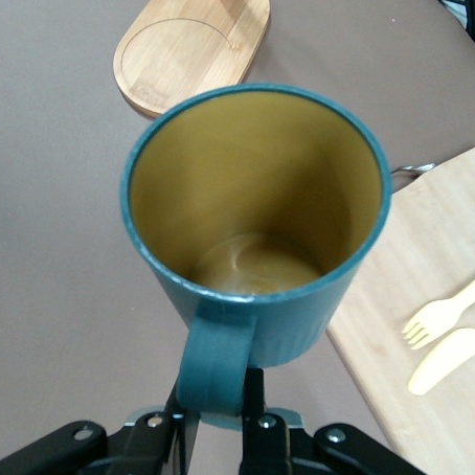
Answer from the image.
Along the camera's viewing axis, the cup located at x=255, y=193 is 18.3 centimetres out.
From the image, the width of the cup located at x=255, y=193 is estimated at 7.2 centimetres.
